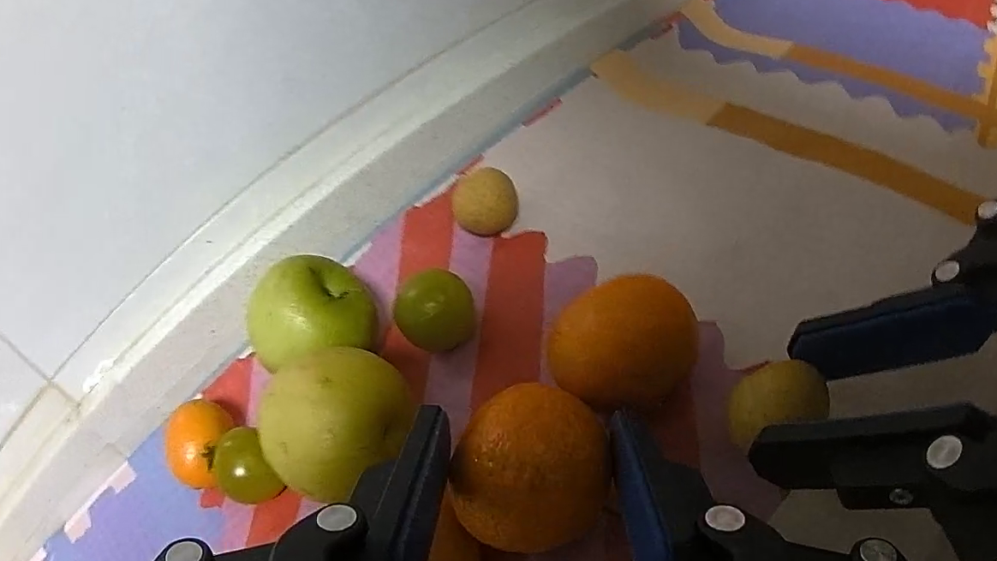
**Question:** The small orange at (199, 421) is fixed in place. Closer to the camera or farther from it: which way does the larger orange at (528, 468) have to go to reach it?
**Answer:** farther

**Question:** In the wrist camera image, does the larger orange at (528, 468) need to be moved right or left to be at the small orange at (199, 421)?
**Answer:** left

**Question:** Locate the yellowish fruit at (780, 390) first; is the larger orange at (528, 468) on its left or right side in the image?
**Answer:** left

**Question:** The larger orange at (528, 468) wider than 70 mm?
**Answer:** no

